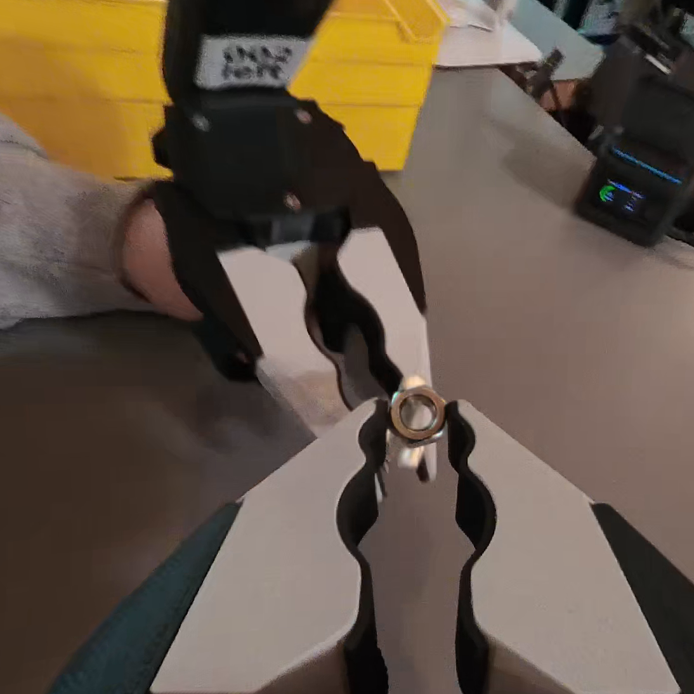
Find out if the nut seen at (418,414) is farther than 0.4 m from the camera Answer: No
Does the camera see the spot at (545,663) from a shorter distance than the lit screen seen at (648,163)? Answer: Yes
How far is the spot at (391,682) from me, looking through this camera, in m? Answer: 0.188 m
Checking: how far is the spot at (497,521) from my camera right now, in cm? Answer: 8.4 cm
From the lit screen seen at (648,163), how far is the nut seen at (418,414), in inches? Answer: 13.7 in
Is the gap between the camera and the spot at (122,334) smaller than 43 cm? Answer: Yes
